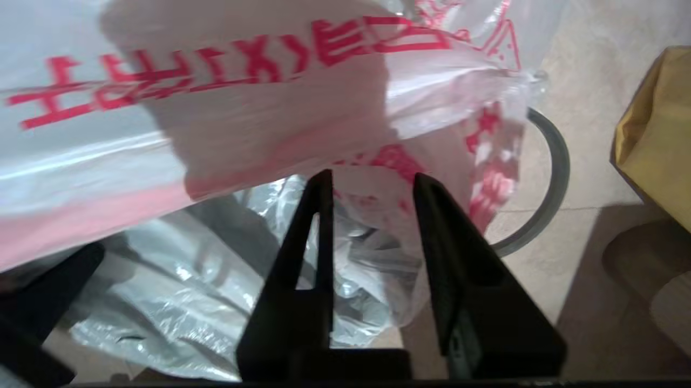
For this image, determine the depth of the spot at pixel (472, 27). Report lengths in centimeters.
approx. 29.6 centimeters
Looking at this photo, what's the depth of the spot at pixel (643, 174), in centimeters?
approx. 43.4 centimeters
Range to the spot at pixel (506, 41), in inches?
approx. 12.3 inches
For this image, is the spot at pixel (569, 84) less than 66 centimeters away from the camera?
yes
